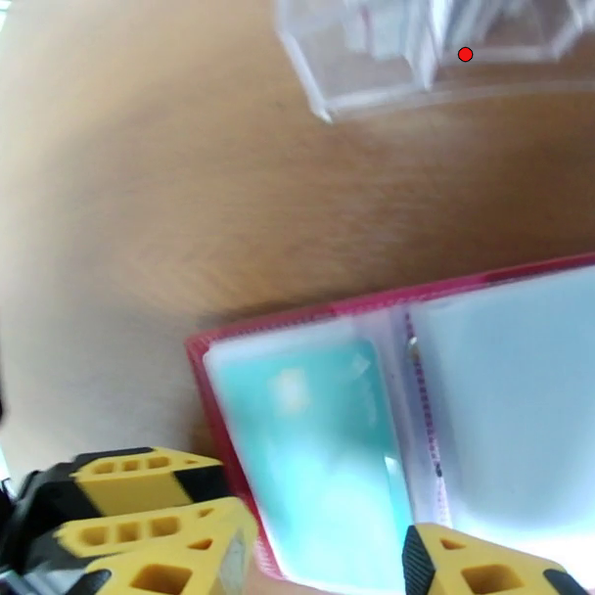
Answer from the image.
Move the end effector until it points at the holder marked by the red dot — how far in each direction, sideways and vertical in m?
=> right by 0.031 meters, then up by 0.108 meters
